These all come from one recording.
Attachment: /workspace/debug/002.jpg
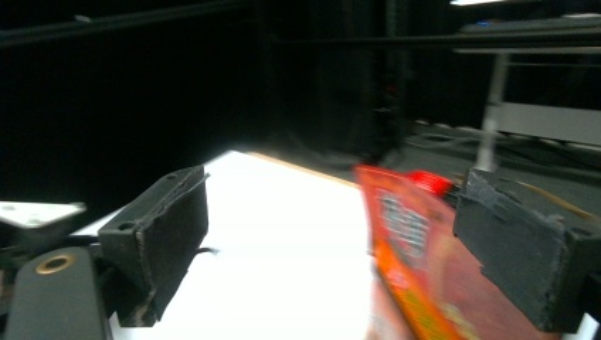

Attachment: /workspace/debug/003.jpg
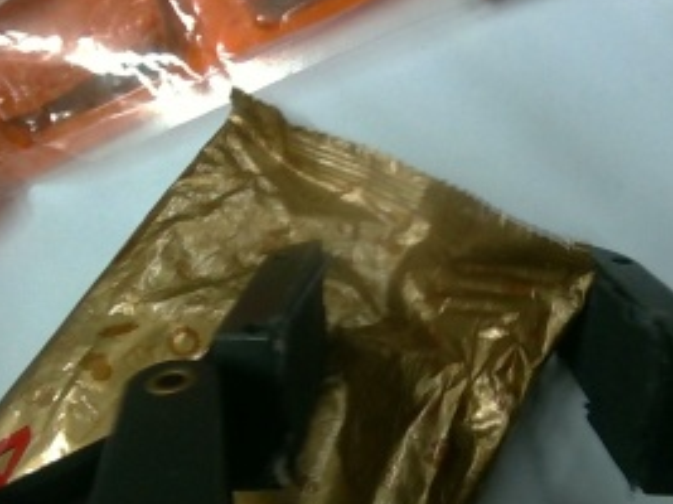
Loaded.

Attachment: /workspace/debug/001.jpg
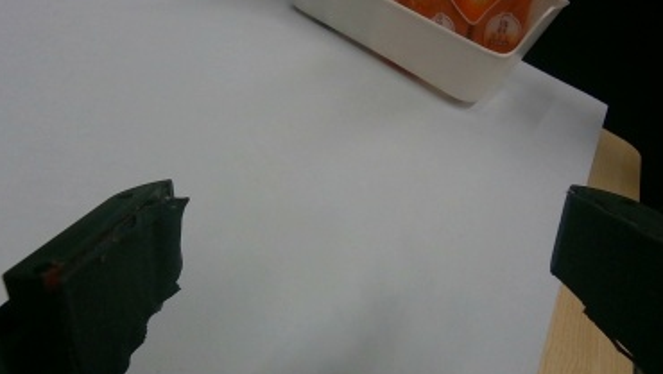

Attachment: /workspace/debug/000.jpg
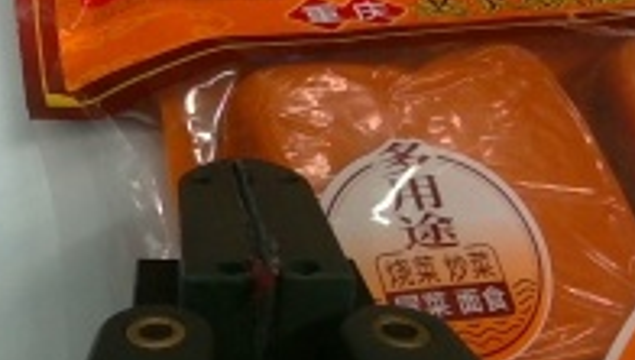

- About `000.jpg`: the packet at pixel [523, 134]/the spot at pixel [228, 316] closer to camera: the spot at pixel [228, 316]
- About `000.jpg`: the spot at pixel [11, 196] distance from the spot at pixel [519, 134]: 0.3 ft
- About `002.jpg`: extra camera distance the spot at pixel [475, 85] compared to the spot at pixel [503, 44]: 3.4 ft
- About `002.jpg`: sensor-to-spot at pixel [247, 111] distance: 5.5 ft
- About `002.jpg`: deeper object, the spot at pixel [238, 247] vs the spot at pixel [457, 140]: the spot at pixel [457, 140]
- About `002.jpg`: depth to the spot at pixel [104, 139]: 3.7 ft
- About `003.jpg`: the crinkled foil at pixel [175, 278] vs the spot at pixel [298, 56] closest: the crinkled foil at pixel [175, 278]
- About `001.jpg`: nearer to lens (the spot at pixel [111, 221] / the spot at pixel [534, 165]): the spot at pixel [111, 221]
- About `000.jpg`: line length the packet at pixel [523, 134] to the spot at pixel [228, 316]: 0.2 ft
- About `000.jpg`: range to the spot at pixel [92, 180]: 0.4 ft
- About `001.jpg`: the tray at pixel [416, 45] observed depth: 1.1 ft
